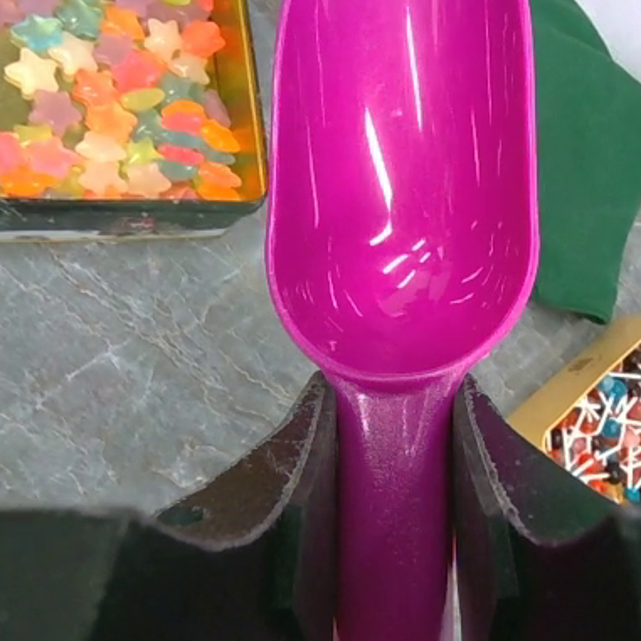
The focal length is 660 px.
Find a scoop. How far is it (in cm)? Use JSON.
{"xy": [401, 249], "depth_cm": 13.9}
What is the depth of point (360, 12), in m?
0.146
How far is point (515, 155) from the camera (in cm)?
13.5
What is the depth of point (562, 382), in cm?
45.2
